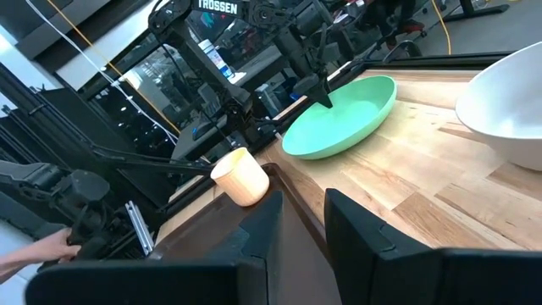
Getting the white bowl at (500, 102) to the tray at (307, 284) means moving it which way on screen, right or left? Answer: Left.
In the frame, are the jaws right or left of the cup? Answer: Right.
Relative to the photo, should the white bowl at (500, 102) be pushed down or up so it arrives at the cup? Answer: Down.
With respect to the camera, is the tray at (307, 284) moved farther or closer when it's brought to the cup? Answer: Farther.
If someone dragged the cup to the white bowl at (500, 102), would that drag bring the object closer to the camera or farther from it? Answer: Closer.
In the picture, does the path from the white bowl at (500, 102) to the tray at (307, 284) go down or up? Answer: Down.
